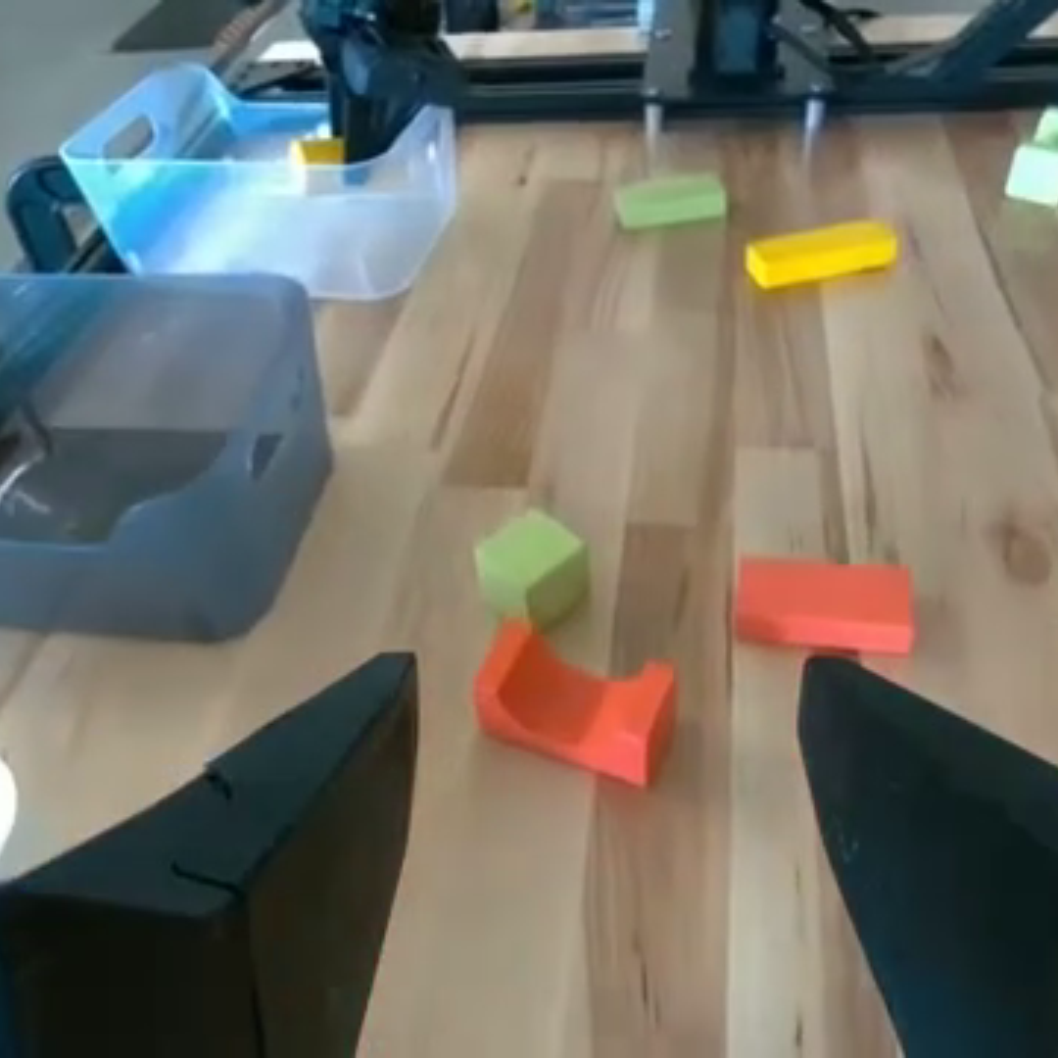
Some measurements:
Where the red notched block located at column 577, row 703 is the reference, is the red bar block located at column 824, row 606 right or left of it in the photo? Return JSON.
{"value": "right"}

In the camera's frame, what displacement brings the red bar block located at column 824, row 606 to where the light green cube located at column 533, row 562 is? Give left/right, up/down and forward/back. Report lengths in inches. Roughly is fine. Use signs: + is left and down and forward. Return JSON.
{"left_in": 4, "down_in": -1, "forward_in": 0}

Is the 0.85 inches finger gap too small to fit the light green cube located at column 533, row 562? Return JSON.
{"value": true}

